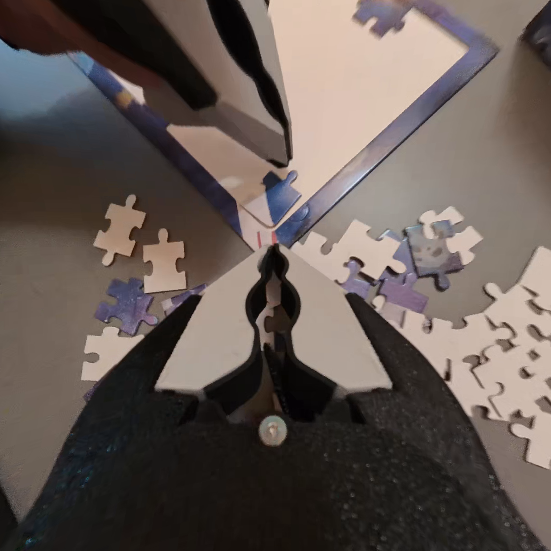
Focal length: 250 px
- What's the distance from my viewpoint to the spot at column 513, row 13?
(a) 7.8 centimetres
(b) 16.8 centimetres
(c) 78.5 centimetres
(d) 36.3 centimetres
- (b) 16.8 centimetres
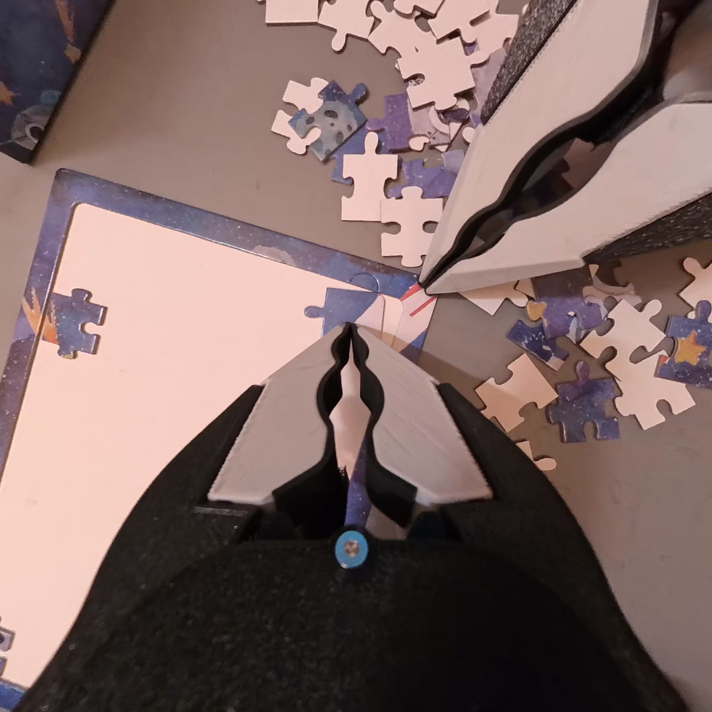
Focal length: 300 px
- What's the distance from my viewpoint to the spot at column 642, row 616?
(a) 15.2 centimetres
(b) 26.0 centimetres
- (a) 15.2 centimetres
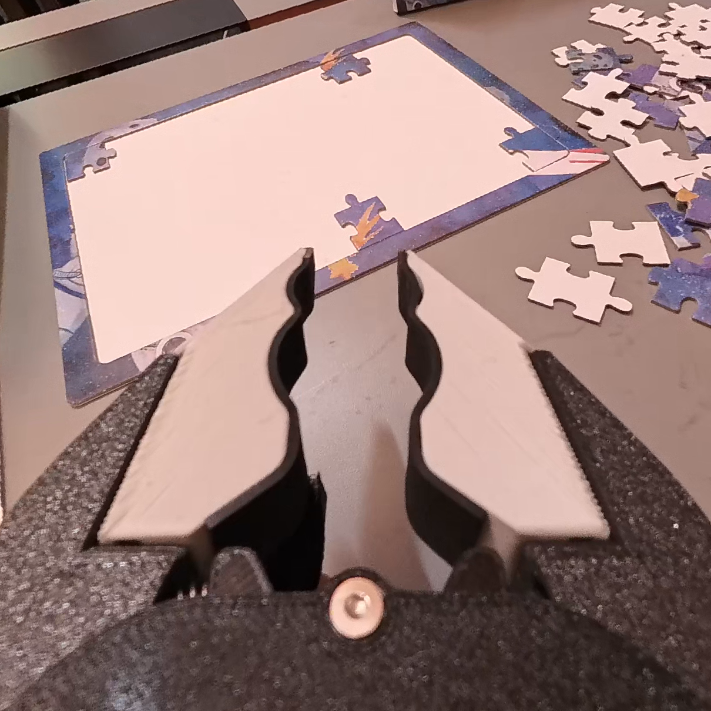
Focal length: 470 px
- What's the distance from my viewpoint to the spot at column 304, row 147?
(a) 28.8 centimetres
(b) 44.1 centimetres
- (a) 28.8 centimetres
